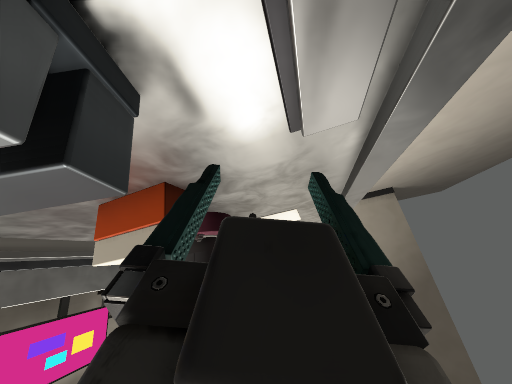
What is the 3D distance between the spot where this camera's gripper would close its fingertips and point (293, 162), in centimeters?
10.6

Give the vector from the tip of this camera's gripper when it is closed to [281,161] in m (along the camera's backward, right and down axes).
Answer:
(-0.083, 0.027, -0.028)

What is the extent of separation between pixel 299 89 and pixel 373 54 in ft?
0.145

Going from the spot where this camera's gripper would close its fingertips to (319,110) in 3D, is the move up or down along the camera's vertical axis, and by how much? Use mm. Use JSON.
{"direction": "up", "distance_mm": 49}

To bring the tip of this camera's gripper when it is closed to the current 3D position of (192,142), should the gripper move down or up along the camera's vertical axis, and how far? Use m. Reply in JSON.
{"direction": "up", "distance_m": 0.035}

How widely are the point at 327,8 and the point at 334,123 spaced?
89 millimetres

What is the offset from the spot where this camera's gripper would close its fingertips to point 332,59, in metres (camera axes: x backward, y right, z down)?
(0.062, 0.036, -0.062)

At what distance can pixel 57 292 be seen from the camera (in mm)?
577

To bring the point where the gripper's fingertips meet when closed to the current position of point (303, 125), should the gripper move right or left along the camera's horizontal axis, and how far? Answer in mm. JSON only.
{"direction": "right", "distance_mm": 32}

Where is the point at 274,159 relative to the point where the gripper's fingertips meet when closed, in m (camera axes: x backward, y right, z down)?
(-0.075, 0.016, -0.029)

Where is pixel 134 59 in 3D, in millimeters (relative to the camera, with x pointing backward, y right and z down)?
(-107, -71, -77)

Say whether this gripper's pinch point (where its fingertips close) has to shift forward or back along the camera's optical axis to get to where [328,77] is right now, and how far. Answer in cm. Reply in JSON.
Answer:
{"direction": "back", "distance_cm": 5.1}

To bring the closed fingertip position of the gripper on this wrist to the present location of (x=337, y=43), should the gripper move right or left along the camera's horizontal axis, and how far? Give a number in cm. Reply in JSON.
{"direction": "right", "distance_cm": 3.5}

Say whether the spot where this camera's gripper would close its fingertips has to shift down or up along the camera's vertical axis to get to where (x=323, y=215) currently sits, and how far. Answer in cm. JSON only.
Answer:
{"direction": "down", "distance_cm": 3.0}

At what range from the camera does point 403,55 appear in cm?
13.2

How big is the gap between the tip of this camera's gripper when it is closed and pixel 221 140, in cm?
6.2

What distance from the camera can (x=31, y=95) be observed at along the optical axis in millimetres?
62

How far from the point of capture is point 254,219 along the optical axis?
0.050 metres

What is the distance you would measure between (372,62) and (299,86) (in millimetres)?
45

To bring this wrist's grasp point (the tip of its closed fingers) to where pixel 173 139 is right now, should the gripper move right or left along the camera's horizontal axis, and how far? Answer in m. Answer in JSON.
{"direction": "left", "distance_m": 0.087}
